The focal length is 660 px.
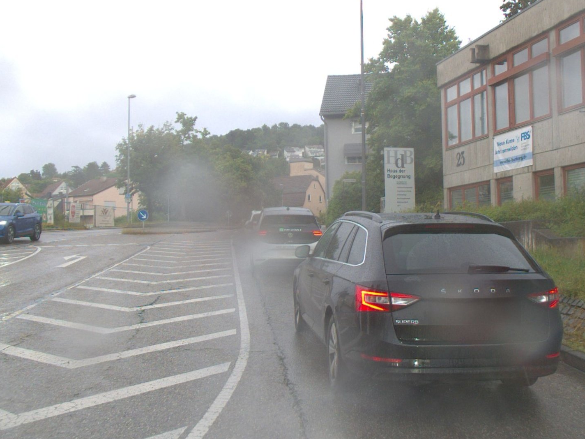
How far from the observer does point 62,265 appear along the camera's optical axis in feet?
59.9

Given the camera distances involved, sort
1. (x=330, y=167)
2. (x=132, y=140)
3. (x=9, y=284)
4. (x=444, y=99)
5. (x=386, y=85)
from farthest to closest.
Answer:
1. (x=132, y=140)
2. (x=330, y=167)
3. (x=386, y=85)
4. (x=444, y=99)
5. (x=9, y=284)

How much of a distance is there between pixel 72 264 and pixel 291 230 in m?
7.02

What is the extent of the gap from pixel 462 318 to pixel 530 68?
18031 mm

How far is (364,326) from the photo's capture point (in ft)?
14.8

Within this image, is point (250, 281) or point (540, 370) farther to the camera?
point (250, 281)

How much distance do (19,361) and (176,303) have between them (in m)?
3.99

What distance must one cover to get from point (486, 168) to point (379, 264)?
1970 cm

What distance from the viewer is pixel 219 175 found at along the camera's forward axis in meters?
67.5

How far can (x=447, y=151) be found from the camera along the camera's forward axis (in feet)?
86.9

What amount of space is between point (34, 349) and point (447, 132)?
21.6 m

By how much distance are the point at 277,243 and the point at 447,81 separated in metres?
14.2

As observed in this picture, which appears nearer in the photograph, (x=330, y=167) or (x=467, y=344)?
(x=467, y=344)

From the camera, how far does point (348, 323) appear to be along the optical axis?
15.1ft

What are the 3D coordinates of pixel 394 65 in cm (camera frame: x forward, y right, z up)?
(3036, 473, 678)

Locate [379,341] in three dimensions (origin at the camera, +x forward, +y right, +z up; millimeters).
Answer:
(4519, 597, -791)

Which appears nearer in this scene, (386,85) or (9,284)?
(9,284)

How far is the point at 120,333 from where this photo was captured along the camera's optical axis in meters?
8.31

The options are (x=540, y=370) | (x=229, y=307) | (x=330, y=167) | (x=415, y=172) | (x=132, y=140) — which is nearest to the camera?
(x=540, y=370)

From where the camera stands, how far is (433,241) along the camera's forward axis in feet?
14.8

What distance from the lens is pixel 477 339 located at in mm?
4387

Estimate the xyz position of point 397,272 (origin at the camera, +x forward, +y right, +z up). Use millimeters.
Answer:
(4604, 729, -351)

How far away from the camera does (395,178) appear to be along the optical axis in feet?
91.0
